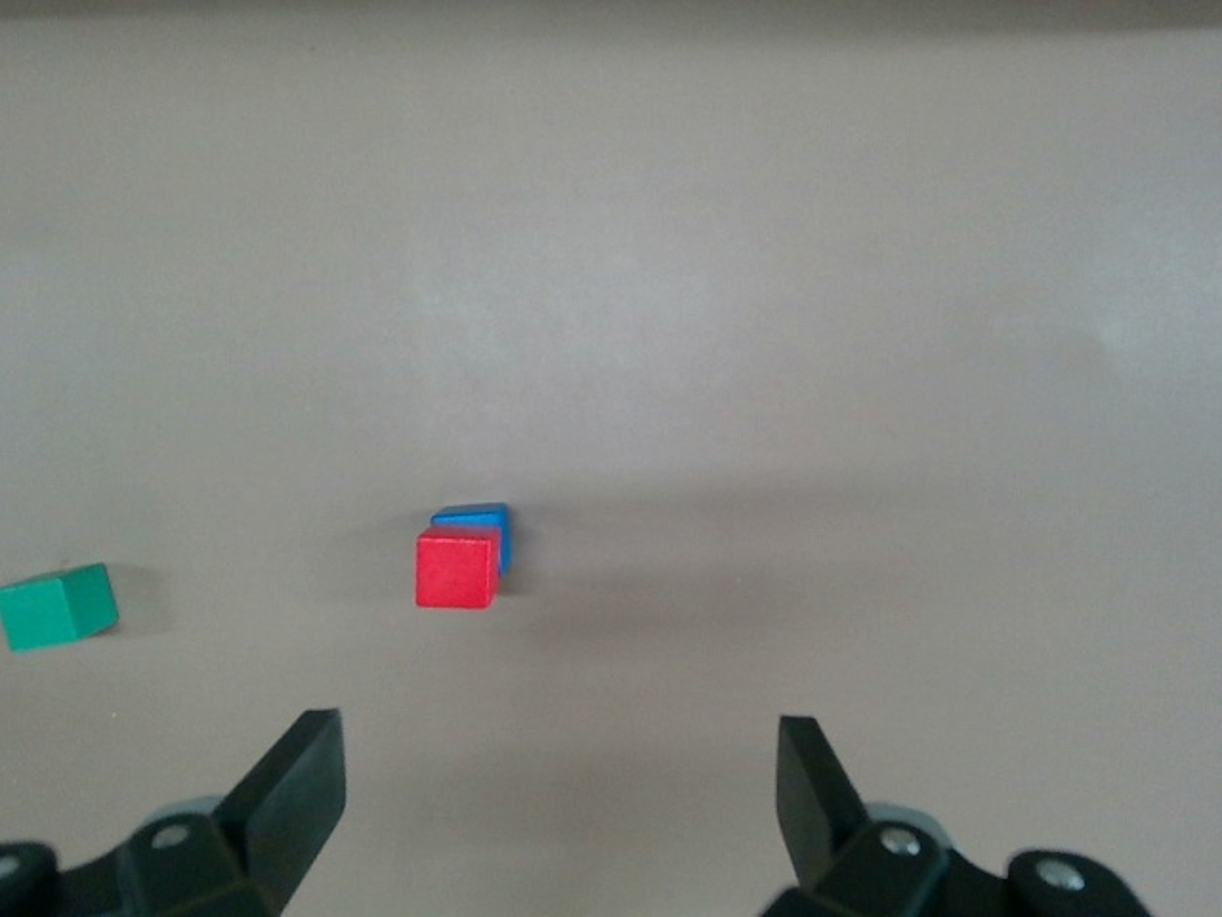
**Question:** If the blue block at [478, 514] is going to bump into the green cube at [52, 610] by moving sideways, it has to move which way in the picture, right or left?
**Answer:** left

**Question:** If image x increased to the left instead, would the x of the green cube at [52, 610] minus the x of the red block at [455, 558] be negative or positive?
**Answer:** positive

